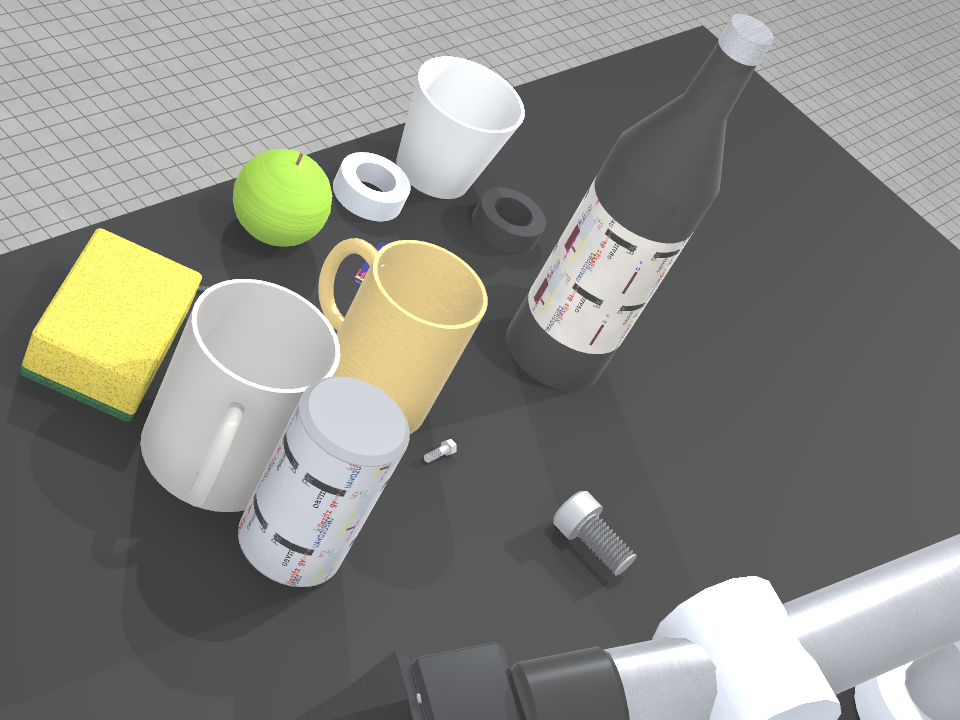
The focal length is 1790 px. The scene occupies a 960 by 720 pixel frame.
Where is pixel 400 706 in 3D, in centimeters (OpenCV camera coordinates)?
(-3.9, 17.2, 88.7)

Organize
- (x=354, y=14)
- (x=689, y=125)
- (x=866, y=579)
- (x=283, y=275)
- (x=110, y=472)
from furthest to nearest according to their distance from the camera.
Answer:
(x=354, y=14) → (x=283, y=275) → (x=689, y=125) → (x=110, y=472) → (x=866, y=579)

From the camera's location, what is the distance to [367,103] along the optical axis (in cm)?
266.2

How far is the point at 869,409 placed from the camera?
1417 mm

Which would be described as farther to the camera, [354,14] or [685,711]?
[354,14]

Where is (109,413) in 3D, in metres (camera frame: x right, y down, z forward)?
(-0.227, 0.033, 1.096)

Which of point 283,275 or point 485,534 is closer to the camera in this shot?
point 485,534

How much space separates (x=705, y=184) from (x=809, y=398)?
29.1 cm

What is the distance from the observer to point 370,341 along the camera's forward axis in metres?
1.129

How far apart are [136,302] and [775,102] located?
0.790m

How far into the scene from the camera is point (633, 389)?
1.317m

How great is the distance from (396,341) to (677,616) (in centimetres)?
29.7

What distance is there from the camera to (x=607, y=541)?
116.3cm

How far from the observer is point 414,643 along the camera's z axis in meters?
1.069

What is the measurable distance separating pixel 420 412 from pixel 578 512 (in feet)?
0.401

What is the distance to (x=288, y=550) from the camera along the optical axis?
3.397 ft

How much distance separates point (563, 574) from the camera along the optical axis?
1158 millimetres
